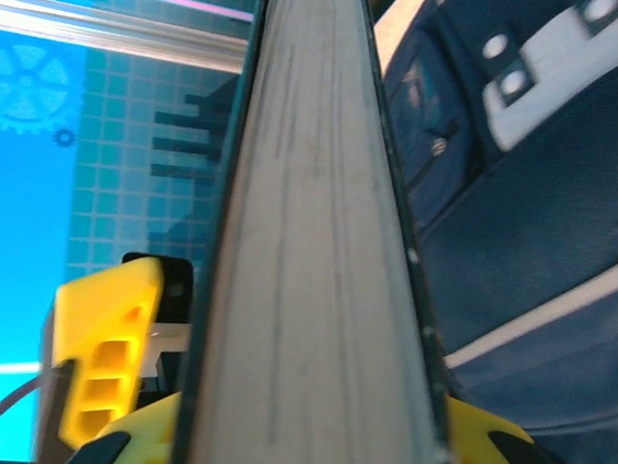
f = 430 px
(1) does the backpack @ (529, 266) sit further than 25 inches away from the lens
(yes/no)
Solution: No
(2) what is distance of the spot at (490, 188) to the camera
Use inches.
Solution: 11.6
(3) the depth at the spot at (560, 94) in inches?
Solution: 9.9
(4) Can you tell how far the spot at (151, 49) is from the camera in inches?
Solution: 26.3
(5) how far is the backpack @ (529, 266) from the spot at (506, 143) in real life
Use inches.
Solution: 3.3
